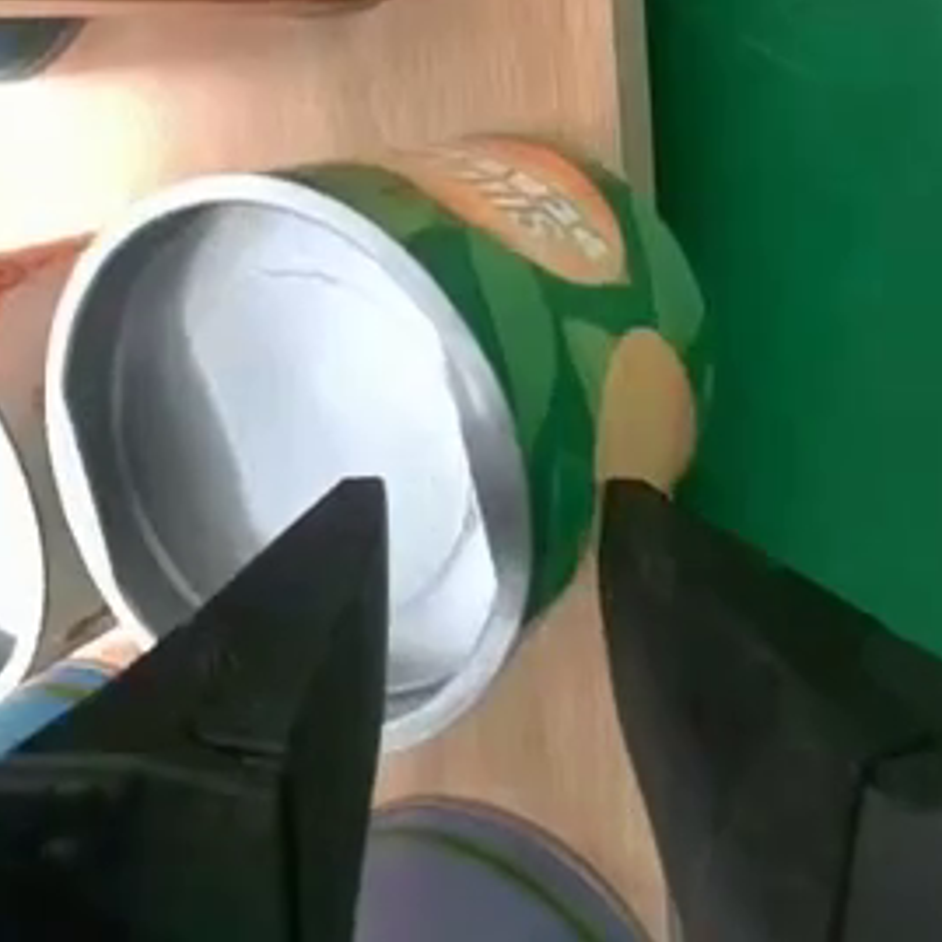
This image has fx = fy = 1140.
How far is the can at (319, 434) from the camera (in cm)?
14.3
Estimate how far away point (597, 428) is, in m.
0.118
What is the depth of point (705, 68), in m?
0.176
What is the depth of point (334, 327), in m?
0.129
